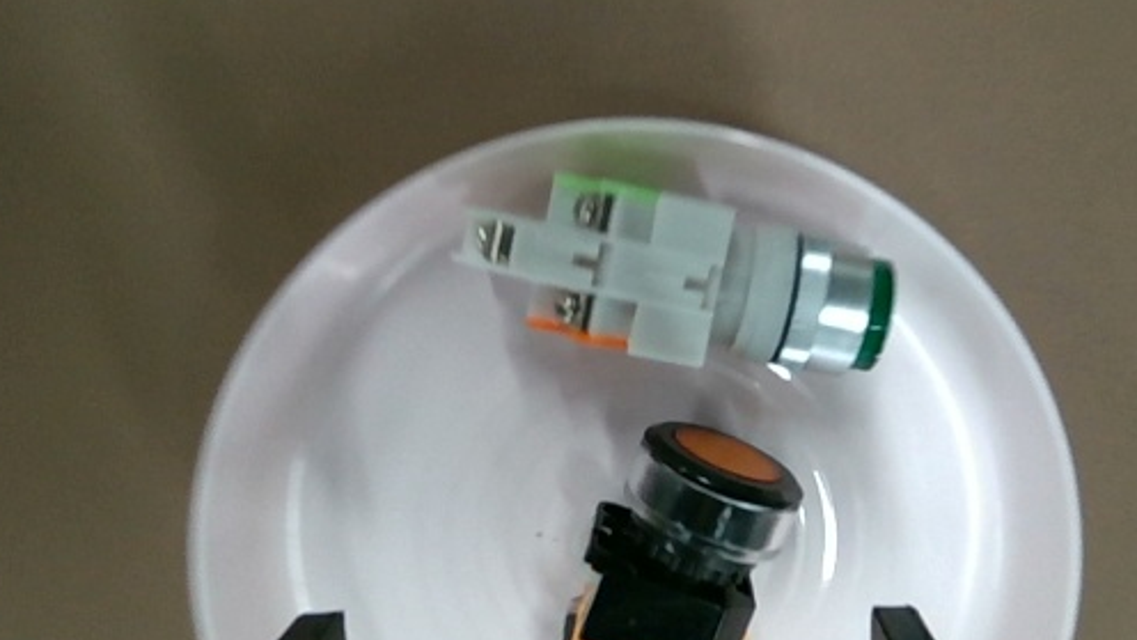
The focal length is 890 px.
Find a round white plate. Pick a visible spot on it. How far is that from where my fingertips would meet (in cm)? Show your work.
Where the fingertips would meet: at (609, 625), depth ≈ 16.4 cm
Round white plate: at (411, 459), depth ≈ 19.5 cm
Forward = object depth − fingertip depth = 19.5 − 16.4 = 3.1 cm
Right of the fingertips ≈ -4.6 cm
Down from the fingertips ≈ -2.5 cm
Total distance = √(forward² + right² + down²) = √(3.1² + (-4.6)² + (-2.5)²) = 6.1 cm
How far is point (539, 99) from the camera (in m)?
0.192
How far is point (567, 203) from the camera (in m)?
0.163
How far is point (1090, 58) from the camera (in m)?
0.192
